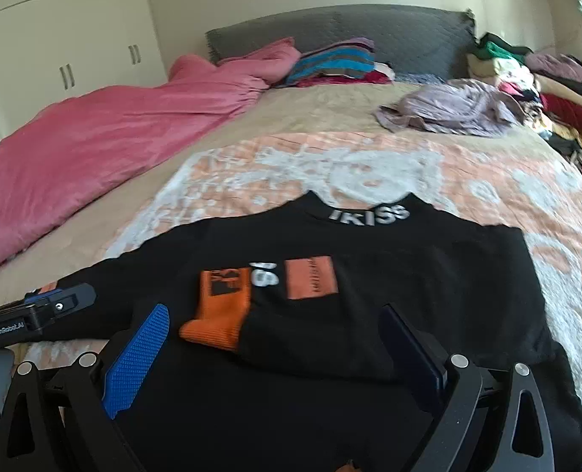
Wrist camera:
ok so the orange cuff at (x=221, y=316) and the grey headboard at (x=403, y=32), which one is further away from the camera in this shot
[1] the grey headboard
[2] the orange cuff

1

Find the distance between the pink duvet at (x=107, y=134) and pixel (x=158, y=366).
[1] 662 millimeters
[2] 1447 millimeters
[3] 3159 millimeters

1

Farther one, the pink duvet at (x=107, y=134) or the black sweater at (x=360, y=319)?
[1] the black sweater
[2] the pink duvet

2

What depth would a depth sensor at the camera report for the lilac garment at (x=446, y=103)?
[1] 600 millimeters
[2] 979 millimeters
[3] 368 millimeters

1

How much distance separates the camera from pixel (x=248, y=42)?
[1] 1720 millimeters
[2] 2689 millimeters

1

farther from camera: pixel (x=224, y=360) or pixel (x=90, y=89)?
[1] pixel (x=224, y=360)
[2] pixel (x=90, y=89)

2

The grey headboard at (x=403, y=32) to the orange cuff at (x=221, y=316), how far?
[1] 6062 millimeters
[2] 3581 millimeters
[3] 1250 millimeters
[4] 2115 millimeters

4

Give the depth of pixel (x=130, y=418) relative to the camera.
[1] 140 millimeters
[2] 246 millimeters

1

